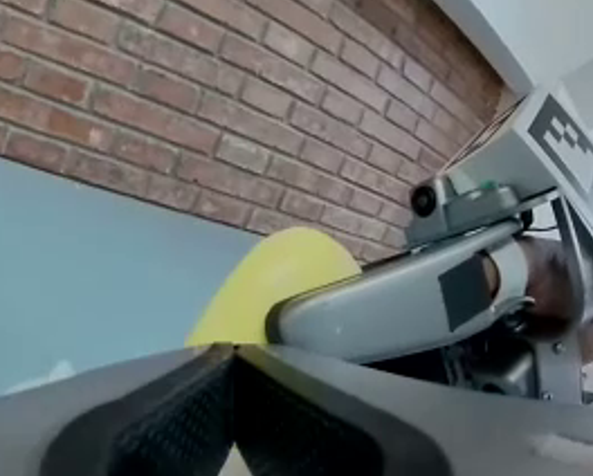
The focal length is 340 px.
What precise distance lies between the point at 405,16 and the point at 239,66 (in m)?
0.454

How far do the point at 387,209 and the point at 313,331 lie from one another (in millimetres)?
834

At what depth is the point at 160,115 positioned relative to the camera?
0.520 meters

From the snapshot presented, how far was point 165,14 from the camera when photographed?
45.3 centimetres

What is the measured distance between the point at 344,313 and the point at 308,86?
62.9 centimetres

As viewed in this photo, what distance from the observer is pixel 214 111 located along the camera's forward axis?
0.568 meters

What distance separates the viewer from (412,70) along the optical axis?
77.8cm

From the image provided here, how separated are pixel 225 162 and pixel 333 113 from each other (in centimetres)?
26.4

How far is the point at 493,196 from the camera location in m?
0.158

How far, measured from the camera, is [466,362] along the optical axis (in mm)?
171

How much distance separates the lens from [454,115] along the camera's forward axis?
3.028 ft

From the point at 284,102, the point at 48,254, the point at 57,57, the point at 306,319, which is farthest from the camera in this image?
the point at 284,102

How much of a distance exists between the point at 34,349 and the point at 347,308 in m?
0.202

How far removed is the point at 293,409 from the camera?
8.5 cm

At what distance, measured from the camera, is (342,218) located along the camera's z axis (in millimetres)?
834

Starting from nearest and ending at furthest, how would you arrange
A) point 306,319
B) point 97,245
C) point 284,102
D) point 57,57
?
point 306,319, point 97,245, point 57,57, point 284,102

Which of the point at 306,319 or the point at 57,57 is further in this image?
the point at 57,57

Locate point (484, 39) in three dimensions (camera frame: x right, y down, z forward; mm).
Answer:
(503, -481, 750)

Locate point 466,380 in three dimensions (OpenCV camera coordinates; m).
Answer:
(0.087, 0.073, 0.168)

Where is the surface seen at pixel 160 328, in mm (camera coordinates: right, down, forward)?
(-114, 82, 277)

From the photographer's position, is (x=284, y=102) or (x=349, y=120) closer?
(x=284, y=102)

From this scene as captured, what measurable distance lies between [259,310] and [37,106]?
0.531 m

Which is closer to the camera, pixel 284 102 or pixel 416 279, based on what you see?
pixel 416 279
